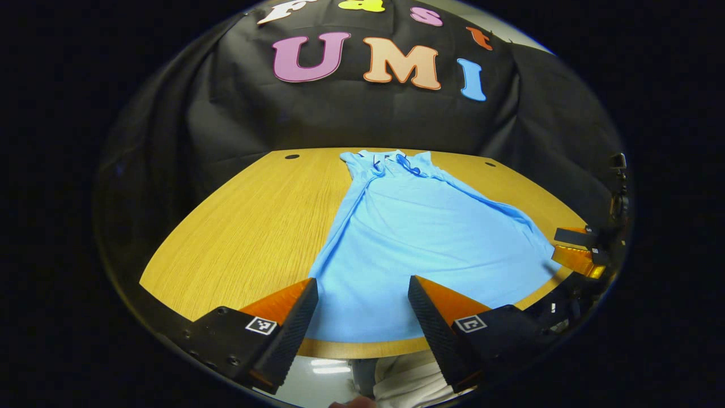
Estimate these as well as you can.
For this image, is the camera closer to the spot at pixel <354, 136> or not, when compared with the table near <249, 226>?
No
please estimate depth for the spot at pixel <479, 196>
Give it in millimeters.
332 mm
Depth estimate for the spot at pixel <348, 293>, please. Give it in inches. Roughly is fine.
6 in
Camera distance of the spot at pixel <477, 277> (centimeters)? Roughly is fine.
17 cm
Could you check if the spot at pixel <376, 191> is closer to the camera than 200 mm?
No
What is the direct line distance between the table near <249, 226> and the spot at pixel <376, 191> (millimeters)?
246 mm
